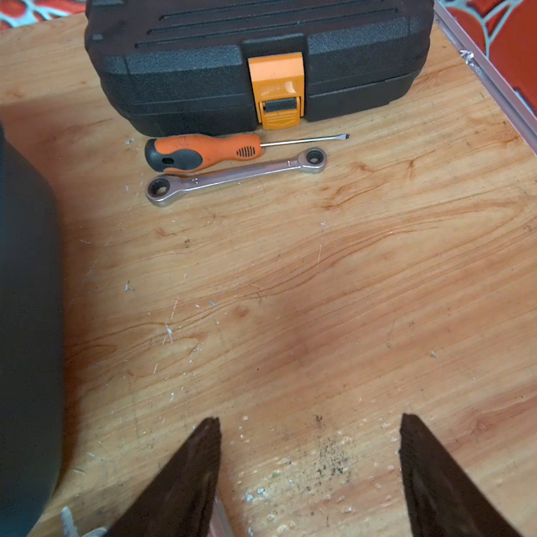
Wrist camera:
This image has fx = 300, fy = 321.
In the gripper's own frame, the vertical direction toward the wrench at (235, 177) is up.
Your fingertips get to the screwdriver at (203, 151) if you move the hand 83 millimeters to the left, 57 millimeters up and 171 millimeters forward.
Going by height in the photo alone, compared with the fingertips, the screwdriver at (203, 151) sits higher.
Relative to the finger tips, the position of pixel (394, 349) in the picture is higher.
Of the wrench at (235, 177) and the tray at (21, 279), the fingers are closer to the tray.
